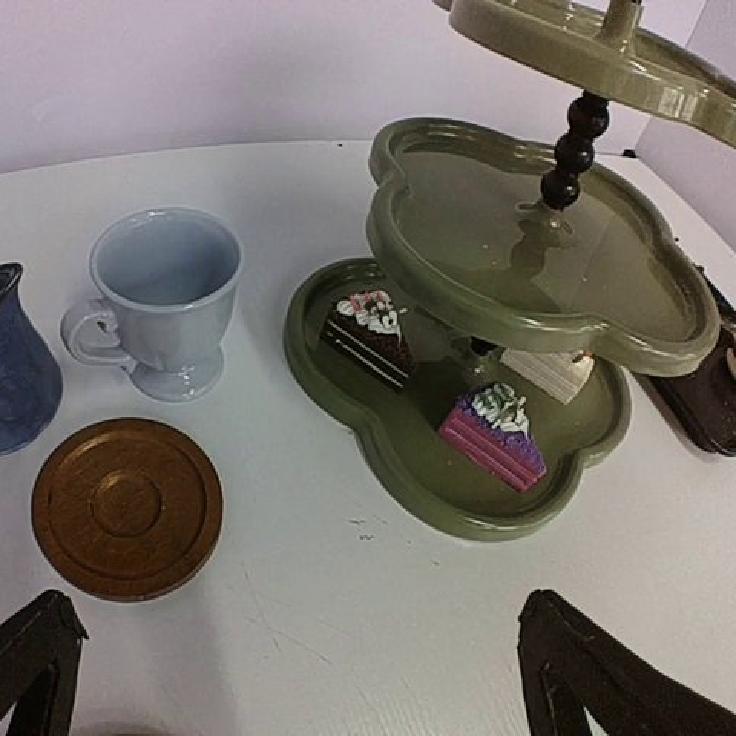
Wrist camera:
Operator: To tap the white slice at <548, 374> on the edge nearest to the gripper, which edge should the gripper aim for, right or left as seen by the camera?
Robot: left
Operator: In a photo editor, should I drag the chocolate slice at <368, 328> right or left to bring it horizontally closer to the white slice at <548, 374>?
Robot: right
Operator: To drag the pink slice at <492, 430> away from the chocolate slice at <368, 328>, should I pull it rightward in the picture?
Robot: yes
Operator: If the arm jogs its gripper a bit to the left in the camera image, does that move it away from or toward the pink slice at <492, 430>?
Robot: away from
